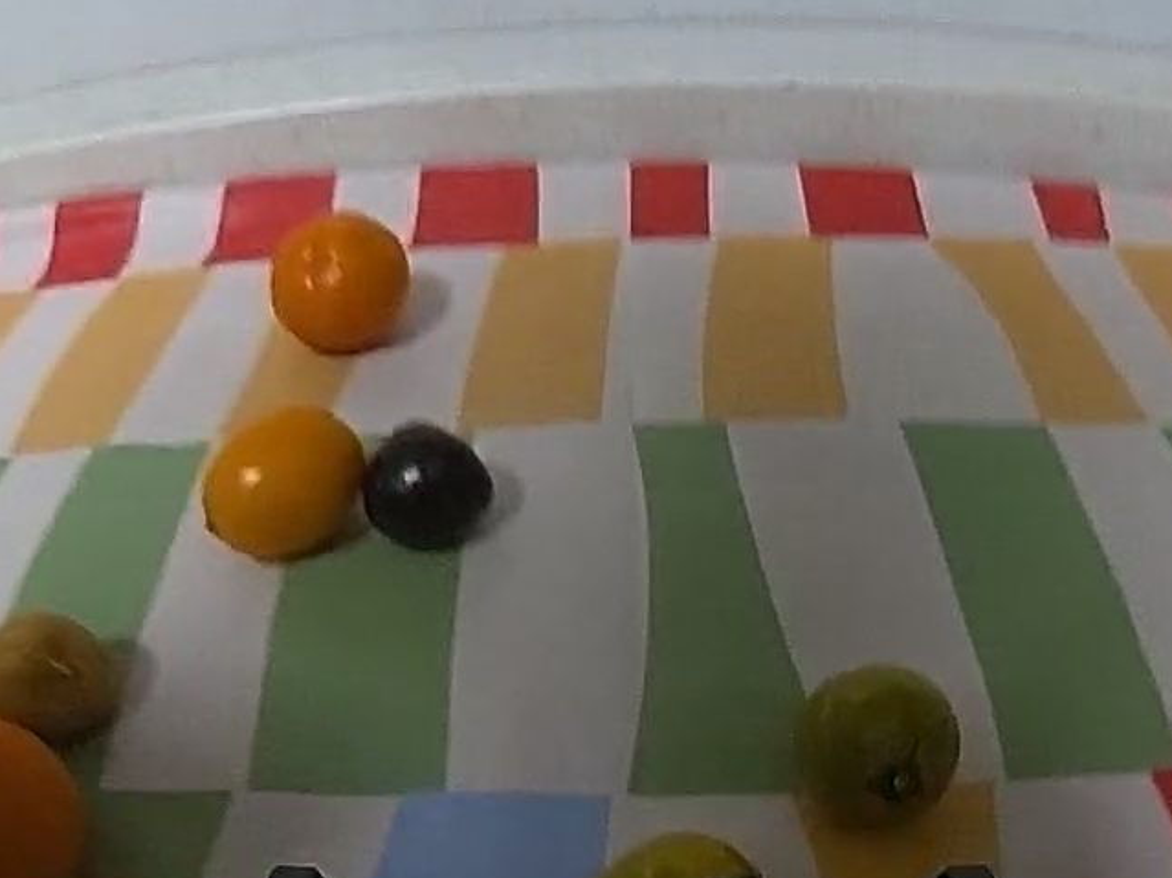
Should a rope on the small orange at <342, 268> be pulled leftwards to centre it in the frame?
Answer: no
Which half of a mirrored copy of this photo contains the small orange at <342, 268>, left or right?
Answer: right
